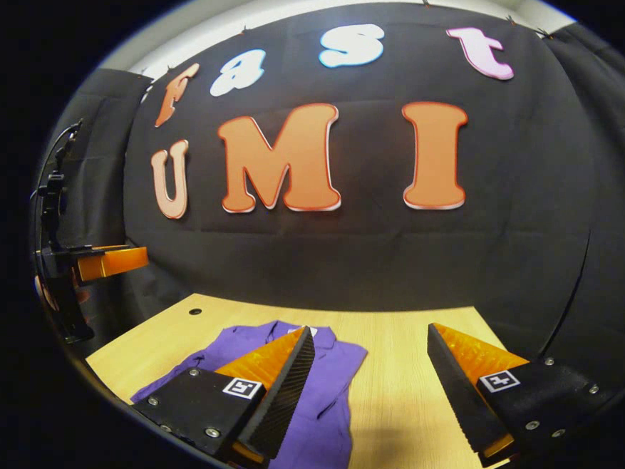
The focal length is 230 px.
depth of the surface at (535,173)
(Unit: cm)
~36.4 cm

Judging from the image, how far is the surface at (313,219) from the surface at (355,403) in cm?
~49.4 cm

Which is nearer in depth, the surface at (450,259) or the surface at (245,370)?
the surface at (245,370)

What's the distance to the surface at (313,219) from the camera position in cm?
~59.4 cm

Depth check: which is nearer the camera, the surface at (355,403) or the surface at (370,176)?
the surface at (355,403)

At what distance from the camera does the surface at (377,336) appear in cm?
~55.7 cm

